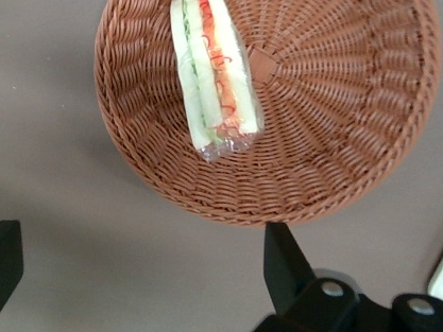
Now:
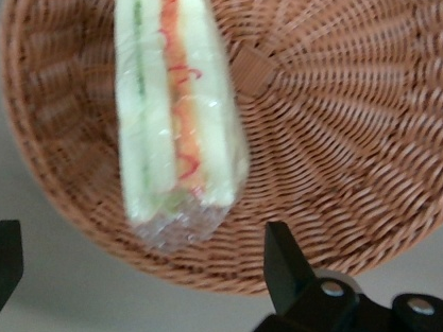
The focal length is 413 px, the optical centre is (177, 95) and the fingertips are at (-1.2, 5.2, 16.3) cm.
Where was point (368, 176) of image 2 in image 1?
[348, 138]
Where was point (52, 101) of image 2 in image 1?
[126, 91]
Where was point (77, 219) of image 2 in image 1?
[145, 174]
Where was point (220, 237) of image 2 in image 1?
[246, 188]
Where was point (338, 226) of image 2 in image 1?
[329, 174]
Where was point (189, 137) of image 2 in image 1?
[228, 95]
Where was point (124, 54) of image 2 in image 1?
[181, 52]
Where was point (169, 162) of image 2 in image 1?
[217, 109]
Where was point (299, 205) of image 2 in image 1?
[301, 163]
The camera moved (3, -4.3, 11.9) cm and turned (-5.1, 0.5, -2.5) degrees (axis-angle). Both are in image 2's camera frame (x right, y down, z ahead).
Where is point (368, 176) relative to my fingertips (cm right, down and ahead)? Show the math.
In image 1: (348, 138)
Lens distortion: small
Corrected for the turn = (348, 138) rotated by (5.1, -0.5, 2.5) degrees = (342, 108)
Parallax in y = 108 − 176 = -68 px
Pixels from centre = 108 − 95 = 13 px
Depth = (focal length × move down − pixels from centre × move ahead) / parallax = (413 × (-4.3) − 13 × 11.9) / (-68) = (-1775.9 − 154.7) / (-68) = -1930.6 / (-68) = 28.4 cm
Right of the camera = (x − centre x) × depth / focal length = (368 − 177) × 28.4 / 413 = 13.1 cm
Down from the camera = (y − centre y) × depth / focal length = (176 − 95) × 28.4 / 413 = 5.6 cm
Offset = (right, down, depth) − fingertips = (13.1, 5.6, 28.4) − (-1.2, 5.2, 16.3) = (14.3, 0.4, 12.1) cm
Would closing now pinch that exact spot? no
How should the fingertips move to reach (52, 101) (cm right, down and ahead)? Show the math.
In image 1: (126, 91)
Lens distortion: small
Corrected for the turn = (126, 91) rotated by (5.1, -0.5, 2.5) degrees = (123, 52)
Parallax in x = 123 − 52 = 71 px
Pixels from centre = 123 − 177 = -54 px
Depth = (focal length × move right − pixels from centre × move ahead) / parallax = (413 × 3 − (-54) × 11.9) / 71 = (1239 − (-642.6)) / 71 = 1881.6 / 71 = 26.5 cm
Right of the camera = (x − centre x) × depth / focal length = (52 − 177) × 26.5 / 413 = -8.0 cm
Down from the camera = (y − centre y) × depth / focal length = (101 − 95) × 26.5 / 413 = 0.4 cm
Offset = (right, down, depth) − fingertips = (-8.0, 0.4, 26.5) − (-1.2, 5.2, 16.3) = (-6.8, -4.8, 10.2) cm
Would closing now pinch that exact spot? no
